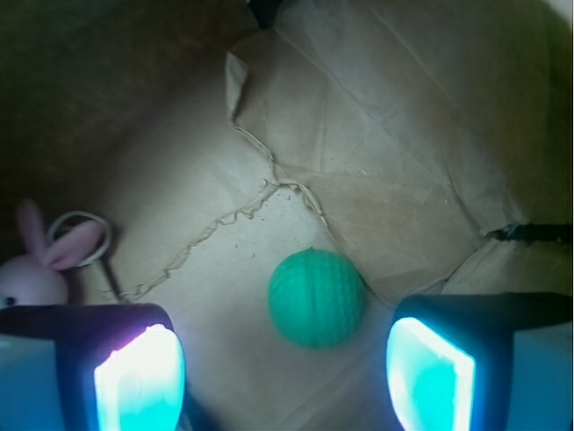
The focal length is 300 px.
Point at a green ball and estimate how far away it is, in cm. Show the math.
Position in the image: (316, 299)
Endpoints: (306, 346), (325, 250)
Span in the image = sqrt((325 - 306)^2 + (346 - 250)^2) = 98 px
Physical span ≈ 4.2 cm
Depth = focal length * physical span / span in the image = 300 * 4.2 / 98 = 12.9 cm
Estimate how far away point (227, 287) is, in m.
0.151
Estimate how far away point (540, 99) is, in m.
0.084
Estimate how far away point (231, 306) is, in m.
0.149
